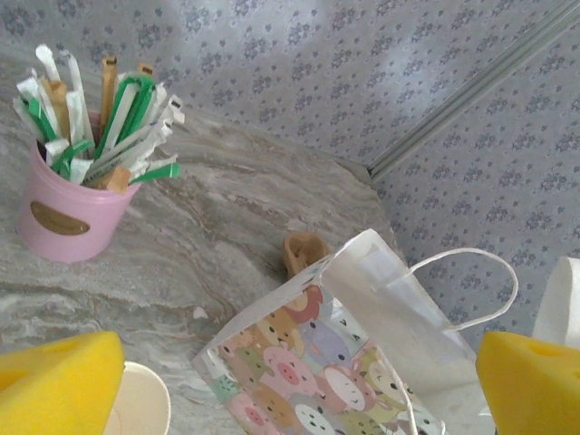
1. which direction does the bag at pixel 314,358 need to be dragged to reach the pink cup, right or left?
Left.
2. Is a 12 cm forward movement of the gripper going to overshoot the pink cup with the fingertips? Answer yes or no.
No.
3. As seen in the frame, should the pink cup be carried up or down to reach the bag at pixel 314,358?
Down.
